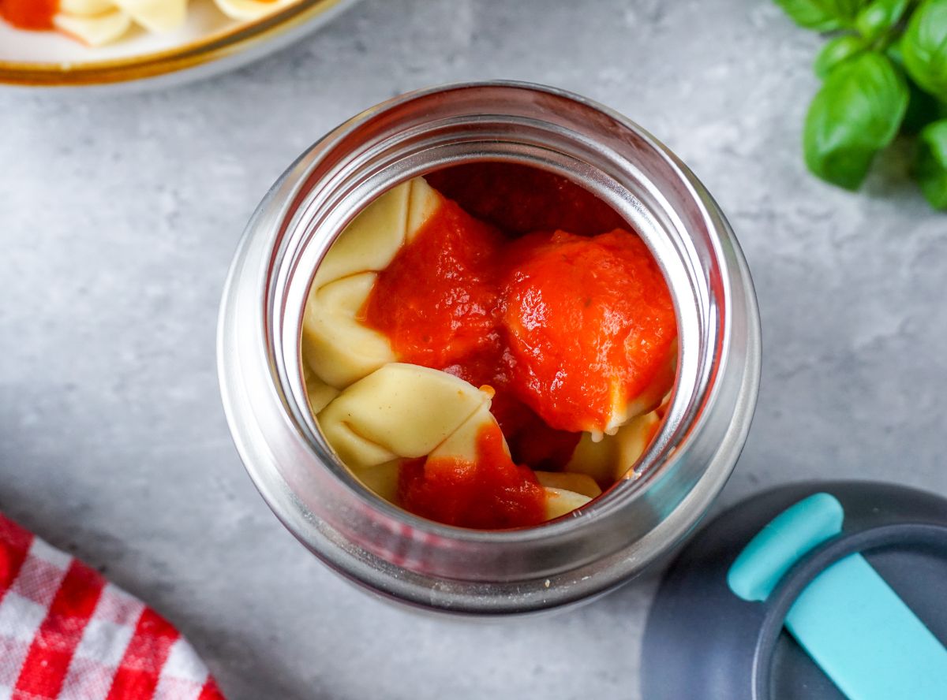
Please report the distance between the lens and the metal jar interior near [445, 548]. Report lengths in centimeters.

25.5

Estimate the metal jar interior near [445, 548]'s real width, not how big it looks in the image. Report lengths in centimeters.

9.7

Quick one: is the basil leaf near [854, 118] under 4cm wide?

Yes

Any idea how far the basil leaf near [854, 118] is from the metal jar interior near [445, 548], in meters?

0.154

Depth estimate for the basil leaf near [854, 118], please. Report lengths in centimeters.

34.2

